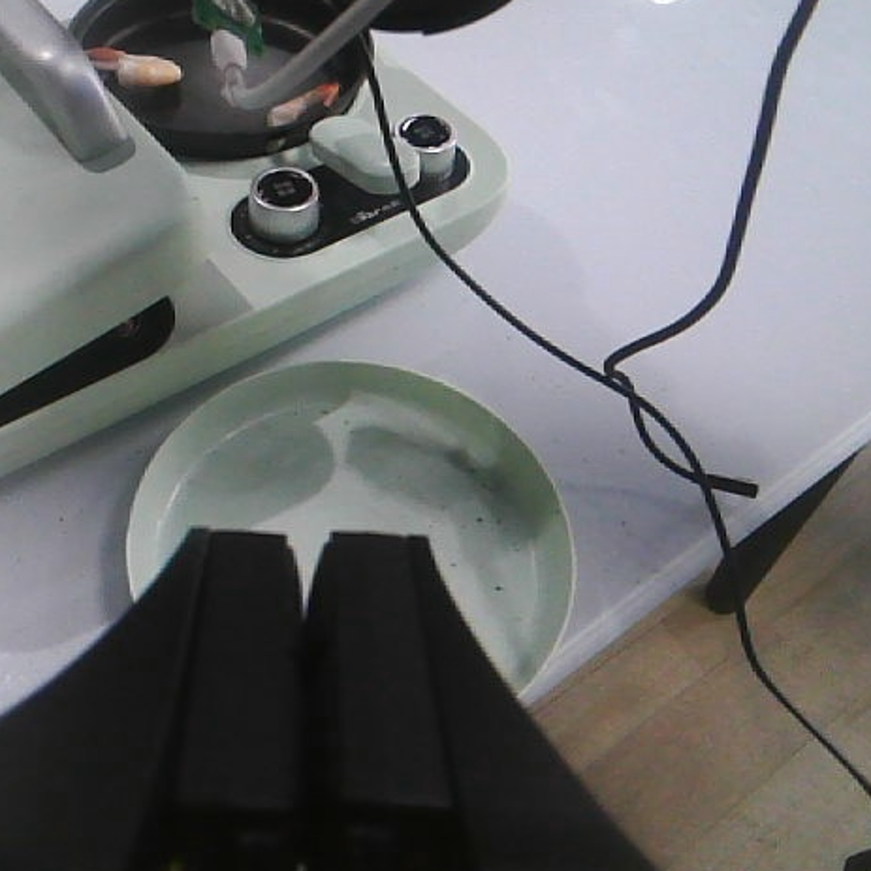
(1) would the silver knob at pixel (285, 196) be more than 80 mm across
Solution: No
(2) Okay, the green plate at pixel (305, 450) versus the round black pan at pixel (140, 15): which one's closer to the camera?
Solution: The green plate
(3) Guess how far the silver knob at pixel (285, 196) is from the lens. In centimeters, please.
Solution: 42.9 cm
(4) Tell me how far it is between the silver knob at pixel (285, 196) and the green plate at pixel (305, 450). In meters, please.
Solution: 0.118 m
